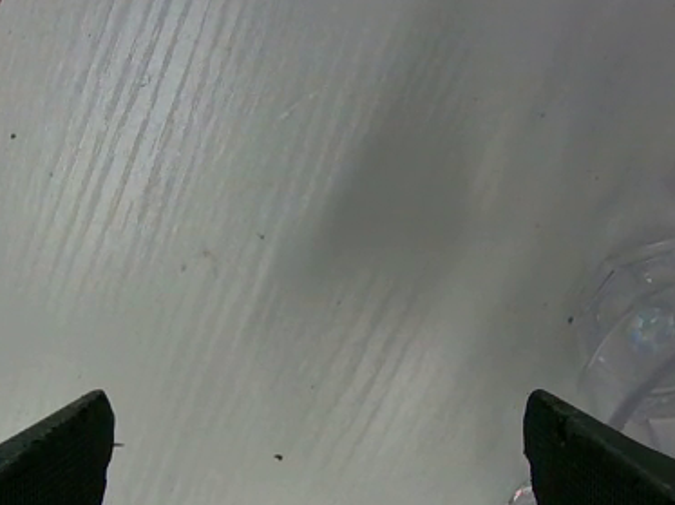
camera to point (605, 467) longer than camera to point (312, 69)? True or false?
False
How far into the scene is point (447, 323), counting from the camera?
195 mm
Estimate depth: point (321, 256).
193 mm
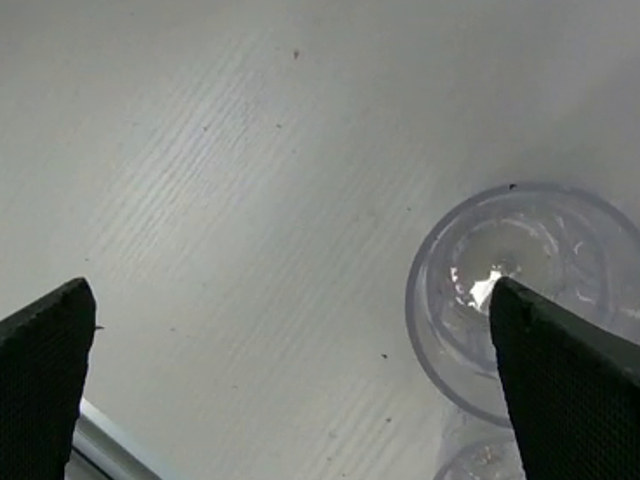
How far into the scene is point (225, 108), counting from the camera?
323 mm
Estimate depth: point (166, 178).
331 mm
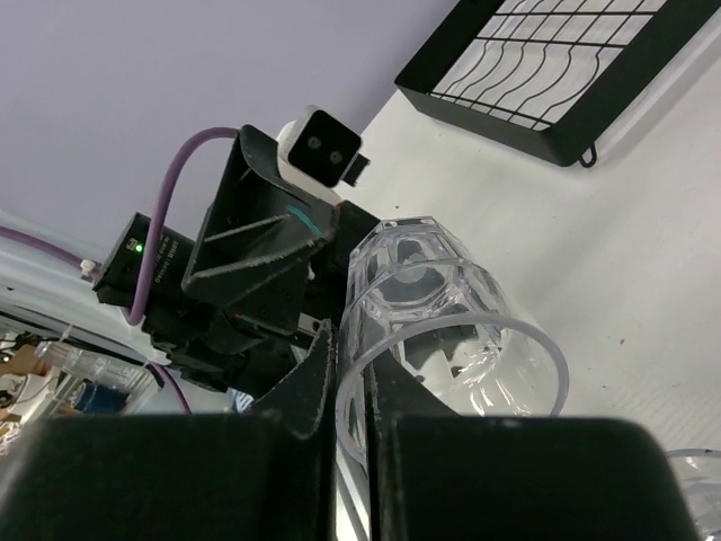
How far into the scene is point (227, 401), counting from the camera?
632 mm
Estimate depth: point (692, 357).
273 mm
